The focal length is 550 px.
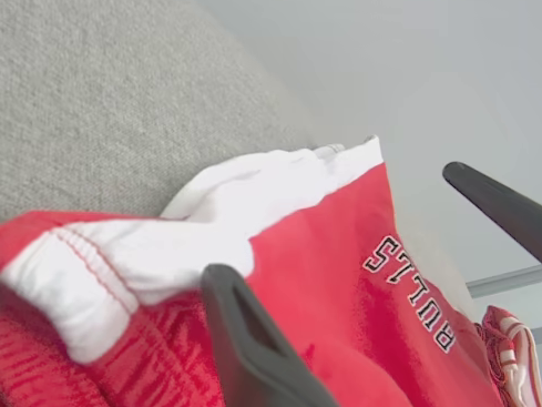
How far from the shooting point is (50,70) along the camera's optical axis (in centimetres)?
15.7

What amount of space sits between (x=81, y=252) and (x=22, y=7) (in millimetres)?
100

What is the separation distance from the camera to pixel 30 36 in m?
0.155

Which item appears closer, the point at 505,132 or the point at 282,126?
the point at 282,126

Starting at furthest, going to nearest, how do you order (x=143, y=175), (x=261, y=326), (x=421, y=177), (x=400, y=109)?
1. (x=421, y=177)
2. (x=400, y=109)
3. (x=143, y=175)
4. (x=261, y=326)

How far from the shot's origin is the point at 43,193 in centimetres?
13.4

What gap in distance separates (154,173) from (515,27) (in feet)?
2.298

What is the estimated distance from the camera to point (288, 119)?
31.6 centimetres

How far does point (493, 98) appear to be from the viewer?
0.879 m

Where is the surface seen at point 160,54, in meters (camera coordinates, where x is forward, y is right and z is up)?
(0.219, -0.044, 0.060)

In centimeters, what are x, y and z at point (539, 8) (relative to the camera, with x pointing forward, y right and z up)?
(74.7, 30.3, 22.6)

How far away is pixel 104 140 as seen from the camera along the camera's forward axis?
0.544 feet

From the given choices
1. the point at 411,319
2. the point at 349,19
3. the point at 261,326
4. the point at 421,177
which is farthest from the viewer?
the point at 421,177

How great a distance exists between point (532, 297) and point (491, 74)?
79.6 centimetres

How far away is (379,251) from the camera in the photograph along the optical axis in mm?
307

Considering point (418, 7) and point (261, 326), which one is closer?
point (261, 326)

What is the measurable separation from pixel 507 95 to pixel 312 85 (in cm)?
28.0

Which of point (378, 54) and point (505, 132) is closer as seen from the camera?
point (378, 54)

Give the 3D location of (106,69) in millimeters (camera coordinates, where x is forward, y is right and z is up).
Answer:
(183, -55, 47)

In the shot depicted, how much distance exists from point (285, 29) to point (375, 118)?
0.229m

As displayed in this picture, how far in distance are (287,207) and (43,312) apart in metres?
0.155

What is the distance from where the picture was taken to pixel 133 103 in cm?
18.8

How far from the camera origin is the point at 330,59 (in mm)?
766
